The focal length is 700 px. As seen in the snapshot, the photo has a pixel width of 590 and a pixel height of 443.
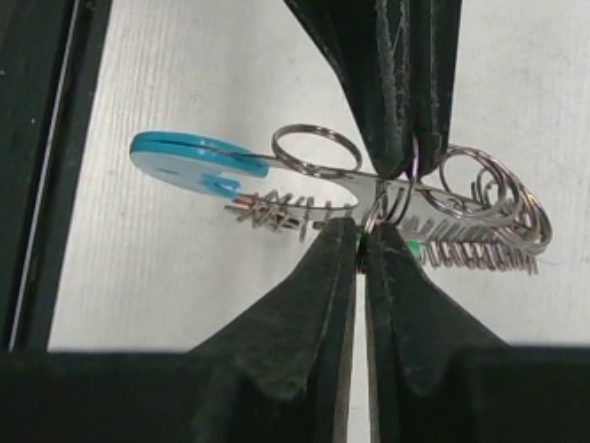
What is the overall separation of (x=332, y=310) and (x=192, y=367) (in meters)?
0.06

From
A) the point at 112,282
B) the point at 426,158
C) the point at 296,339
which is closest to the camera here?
the point at 296,339

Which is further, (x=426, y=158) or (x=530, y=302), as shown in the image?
(x=530, y=302)

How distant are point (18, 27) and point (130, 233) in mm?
143

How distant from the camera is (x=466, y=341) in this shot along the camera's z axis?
0.08 m

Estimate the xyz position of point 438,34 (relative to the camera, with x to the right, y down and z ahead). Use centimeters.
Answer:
(2.9, -3.8, 13.7)

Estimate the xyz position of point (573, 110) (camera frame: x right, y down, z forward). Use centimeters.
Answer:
(18.2, -7.2, 43.7)

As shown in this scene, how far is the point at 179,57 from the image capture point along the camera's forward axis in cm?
43.3

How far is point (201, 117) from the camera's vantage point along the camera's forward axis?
1.414 ft

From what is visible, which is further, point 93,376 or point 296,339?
point 296,339

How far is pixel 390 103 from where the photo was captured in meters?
0.14

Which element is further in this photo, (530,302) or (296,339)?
(530,302)

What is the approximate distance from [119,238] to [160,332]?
60 mm

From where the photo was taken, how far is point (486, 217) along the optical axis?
0.594 ft

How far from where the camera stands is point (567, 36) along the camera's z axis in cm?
44.0

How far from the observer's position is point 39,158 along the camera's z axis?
1.412 ft

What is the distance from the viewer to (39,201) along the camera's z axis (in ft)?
1.41

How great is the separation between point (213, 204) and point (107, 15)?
136mm

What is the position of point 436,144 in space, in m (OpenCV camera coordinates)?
(0.030, -0.016, 0.146)

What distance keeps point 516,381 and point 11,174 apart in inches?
17.04

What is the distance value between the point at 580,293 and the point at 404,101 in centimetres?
33.6

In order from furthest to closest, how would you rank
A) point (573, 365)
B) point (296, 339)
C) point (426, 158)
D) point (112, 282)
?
point (112, 282), point (426, 158), point (296, 339), point (573, 365)

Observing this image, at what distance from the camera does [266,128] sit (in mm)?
432
